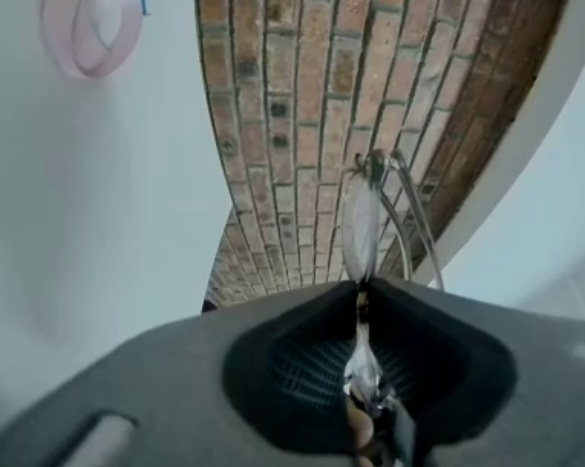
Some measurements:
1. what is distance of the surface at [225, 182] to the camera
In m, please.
approx. 0.605 meters
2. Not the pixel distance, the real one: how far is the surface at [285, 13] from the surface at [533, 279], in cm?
approx. 156.9 centimeters
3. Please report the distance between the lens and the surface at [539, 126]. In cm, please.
approx. 24.4 centimeters
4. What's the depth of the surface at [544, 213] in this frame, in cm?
approx. 41.4 centimeters
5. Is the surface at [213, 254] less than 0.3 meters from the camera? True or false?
false
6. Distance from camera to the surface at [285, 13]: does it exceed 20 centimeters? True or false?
true
